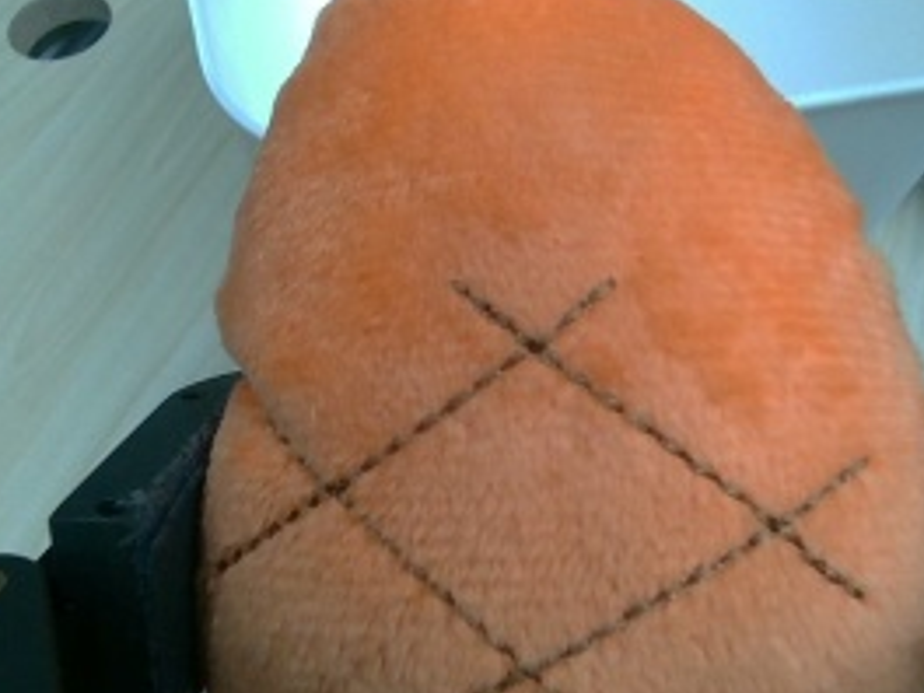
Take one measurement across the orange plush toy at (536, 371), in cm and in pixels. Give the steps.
Real size ≈ 6.0 cm
Opposite edges: (246, 371), (918, 371)
Apparent size = 918 − 246 = 672 px
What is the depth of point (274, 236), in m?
0.07
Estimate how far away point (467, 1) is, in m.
0.07
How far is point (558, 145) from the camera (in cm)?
6.5
